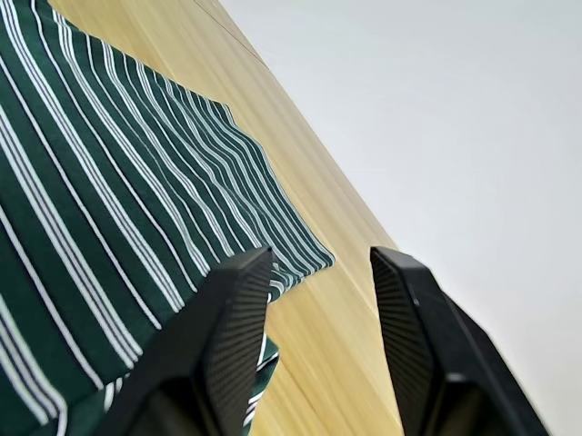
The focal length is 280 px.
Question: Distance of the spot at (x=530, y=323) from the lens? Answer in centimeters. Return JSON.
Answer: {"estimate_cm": 62.0}

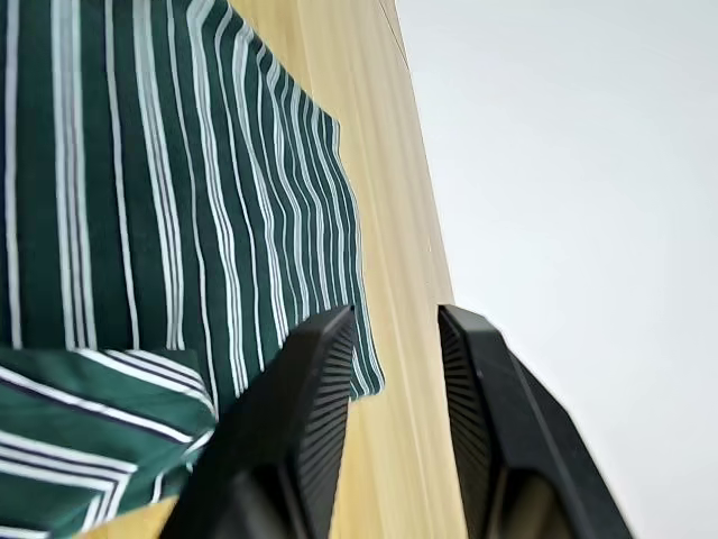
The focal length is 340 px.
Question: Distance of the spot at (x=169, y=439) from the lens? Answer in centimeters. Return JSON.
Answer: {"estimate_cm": 12.4}

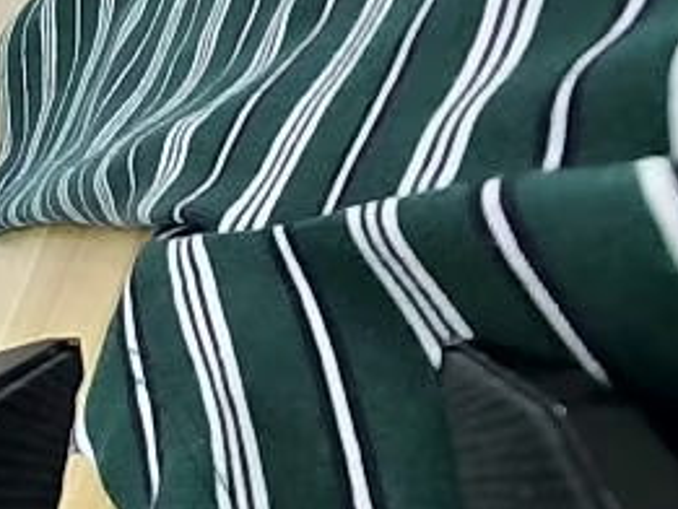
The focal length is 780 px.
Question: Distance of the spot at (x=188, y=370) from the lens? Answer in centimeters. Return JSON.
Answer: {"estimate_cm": 14.0}

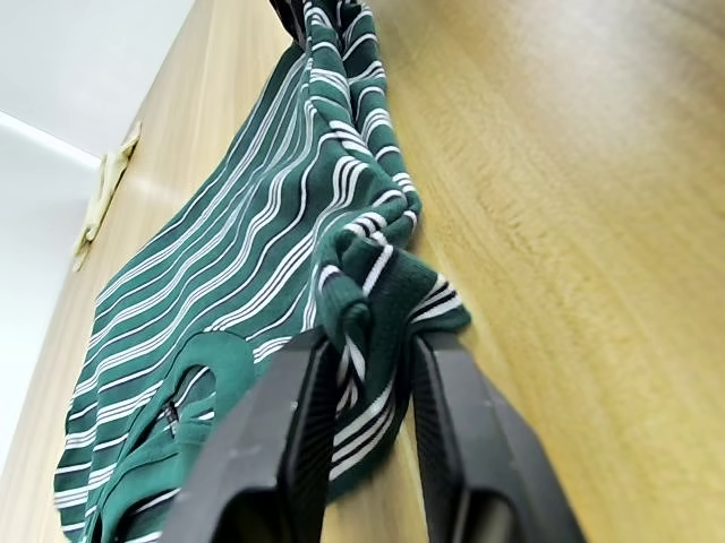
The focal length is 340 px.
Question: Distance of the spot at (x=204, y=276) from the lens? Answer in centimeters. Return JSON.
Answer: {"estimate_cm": 18.9}

